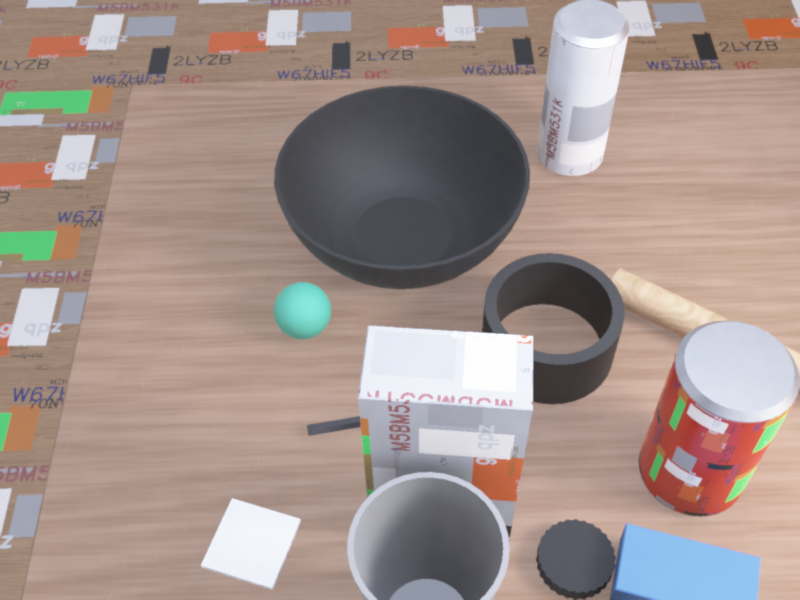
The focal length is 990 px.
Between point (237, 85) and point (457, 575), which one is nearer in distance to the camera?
point (457, 575)

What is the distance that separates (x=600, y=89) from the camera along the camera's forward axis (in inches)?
28.27

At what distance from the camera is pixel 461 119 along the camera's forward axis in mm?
757

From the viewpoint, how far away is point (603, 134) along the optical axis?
0.762m

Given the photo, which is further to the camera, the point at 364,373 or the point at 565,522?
the point at 565,522

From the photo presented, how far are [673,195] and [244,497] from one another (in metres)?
0.404

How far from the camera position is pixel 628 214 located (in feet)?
2.516

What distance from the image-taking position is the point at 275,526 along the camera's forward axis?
61.0 cm

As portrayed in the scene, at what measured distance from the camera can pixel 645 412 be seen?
66.0 cm

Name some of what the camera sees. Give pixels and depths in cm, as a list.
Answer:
- can (716,416): 52.3 cm

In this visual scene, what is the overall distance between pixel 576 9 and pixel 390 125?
16.4 cm

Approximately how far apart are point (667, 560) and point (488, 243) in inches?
8.96

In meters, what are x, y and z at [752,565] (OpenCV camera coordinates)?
(0.202, 0.152, 0.569)

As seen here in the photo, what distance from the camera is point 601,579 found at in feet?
1.900

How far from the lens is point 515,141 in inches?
28.30

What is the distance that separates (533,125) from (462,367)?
396 millimetres

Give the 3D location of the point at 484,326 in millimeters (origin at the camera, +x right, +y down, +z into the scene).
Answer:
(56, 18, 661)

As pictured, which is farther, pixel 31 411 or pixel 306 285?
pixel 31 411
